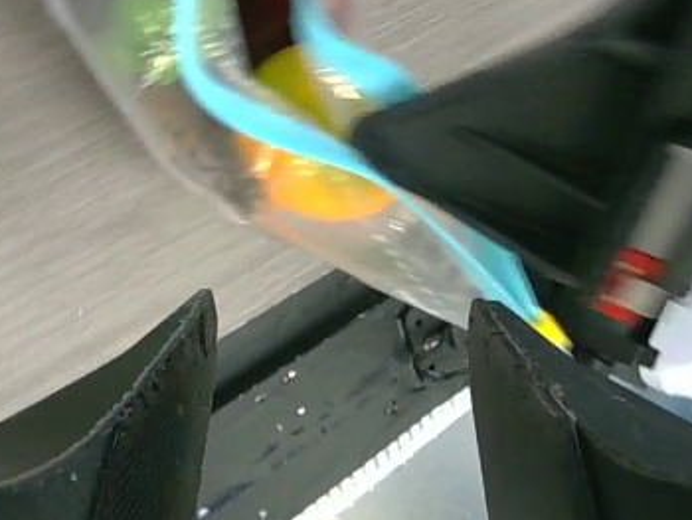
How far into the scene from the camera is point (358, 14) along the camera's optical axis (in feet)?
1.551

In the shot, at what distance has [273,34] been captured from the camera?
29.1 centimetres

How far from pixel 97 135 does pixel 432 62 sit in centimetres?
22.9

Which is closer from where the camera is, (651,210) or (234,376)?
(651,210)

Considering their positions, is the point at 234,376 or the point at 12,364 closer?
the point at 12,364

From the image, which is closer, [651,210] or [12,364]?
[651,210]

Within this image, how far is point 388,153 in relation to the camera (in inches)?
8.83

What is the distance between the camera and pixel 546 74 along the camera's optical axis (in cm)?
19.4

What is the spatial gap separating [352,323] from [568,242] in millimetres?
325

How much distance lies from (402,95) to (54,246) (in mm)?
245

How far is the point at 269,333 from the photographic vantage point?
19.64 inches

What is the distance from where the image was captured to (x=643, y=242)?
184 millimetres

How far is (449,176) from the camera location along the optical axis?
220 mm

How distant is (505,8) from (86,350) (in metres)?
0.360

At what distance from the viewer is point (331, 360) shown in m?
0.524

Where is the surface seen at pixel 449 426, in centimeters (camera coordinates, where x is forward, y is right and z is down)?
(60.5, 8.1, 12.7)

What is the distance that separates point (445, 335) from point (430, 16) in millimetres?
226

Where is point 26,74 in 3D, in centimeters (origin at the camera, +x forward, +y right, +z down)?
(37.2, -15.3, -9.0)

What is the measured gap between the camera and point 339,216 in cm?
26.6

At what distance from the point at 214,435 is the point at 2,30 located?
26.1cm

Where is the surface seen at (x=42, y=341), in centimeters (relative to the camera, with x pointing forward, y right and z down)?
(40.9, -15.7, 4.2)

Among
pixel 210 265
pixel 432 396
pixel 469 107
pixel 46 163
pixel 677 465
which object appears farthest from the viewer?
pixel 432 396

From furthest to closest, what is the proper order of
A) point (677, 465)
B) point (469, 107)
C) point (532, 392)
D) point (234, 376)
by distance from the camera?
point (234, 376) → point (469, 107) → point (532, 392) → point (677, 465)
